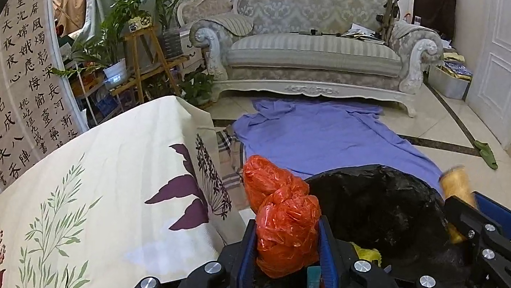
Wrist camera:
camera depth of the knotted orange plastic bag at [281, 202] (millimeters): 116
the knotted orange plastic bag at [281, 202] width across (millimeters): 34
